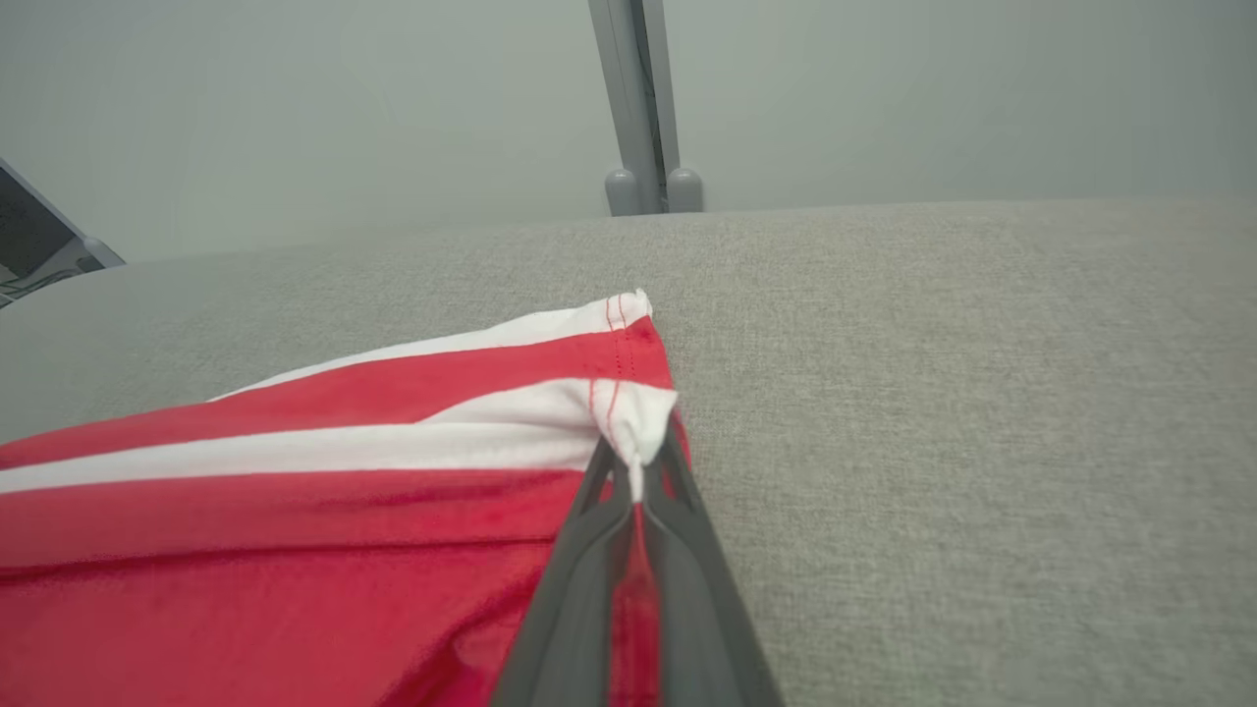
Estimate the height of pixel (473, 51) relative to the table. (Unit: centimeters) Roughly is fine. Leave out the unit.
4
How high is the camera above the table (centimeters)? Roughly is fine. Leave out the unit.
13
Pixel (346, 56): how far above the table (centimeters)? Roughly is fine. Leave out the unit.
5
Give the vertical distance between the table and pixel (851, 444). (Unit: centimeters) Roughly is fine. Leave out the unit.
0
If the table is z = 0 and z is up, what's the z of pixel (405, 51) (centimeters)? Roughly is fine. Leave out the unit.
5
